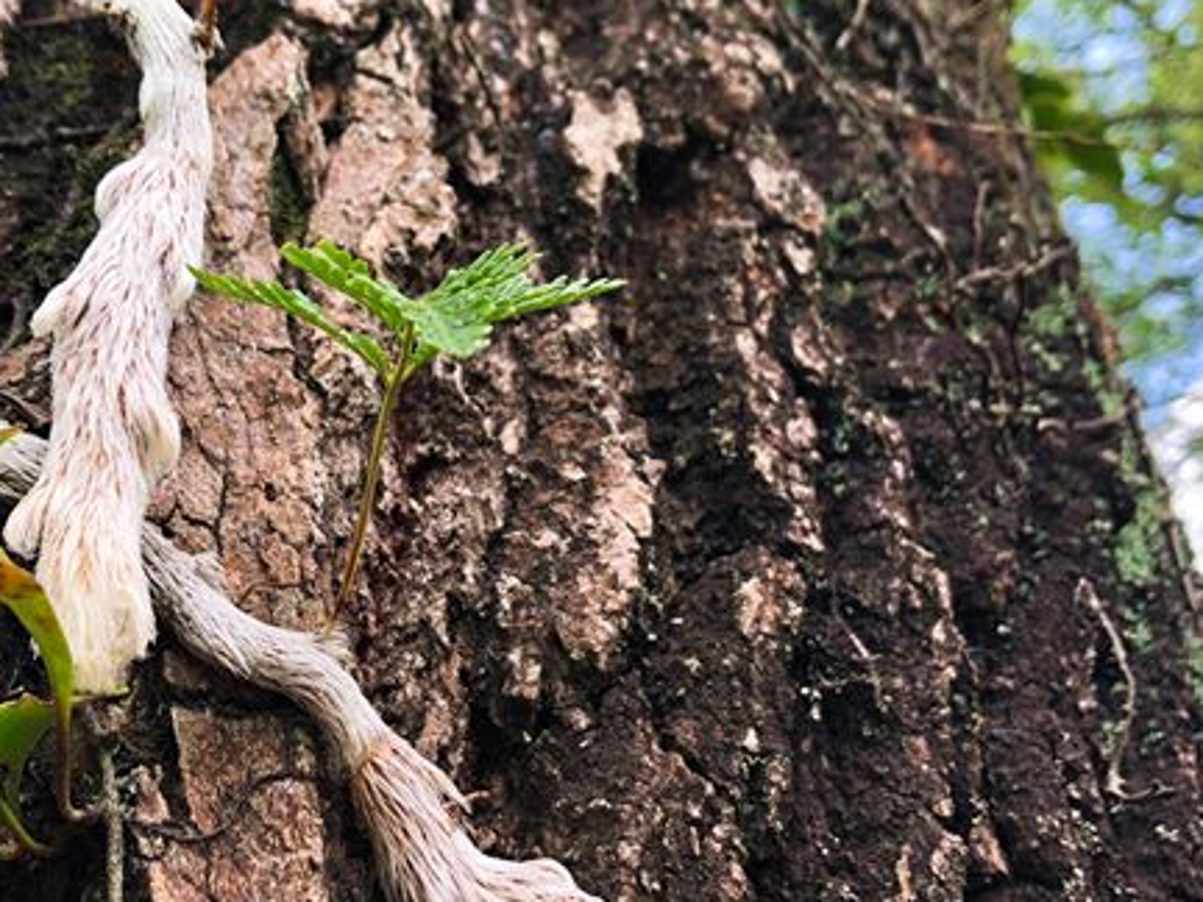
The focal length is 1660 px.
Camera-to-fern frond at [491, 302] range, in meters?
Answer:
Roughly 0.163m
